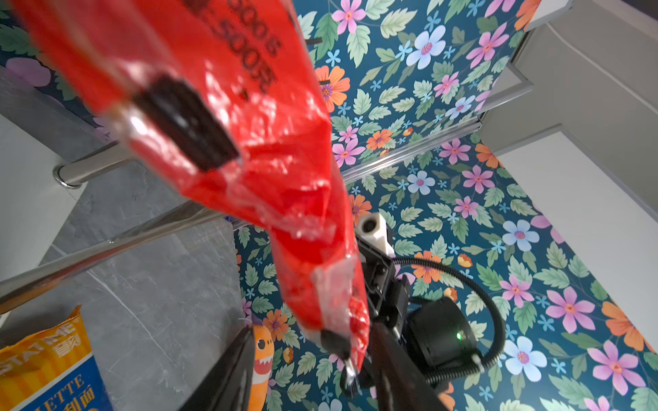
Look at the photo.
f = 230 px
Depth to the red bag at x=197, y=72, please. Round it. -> 0.05 metres
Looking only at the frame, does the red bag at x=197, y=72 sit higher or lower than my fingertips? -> higher
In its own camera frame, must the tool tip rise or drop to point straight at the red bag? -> up
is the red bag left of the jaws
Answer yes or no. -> yes
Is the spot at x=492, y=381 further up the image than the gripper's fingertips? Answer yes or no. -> no
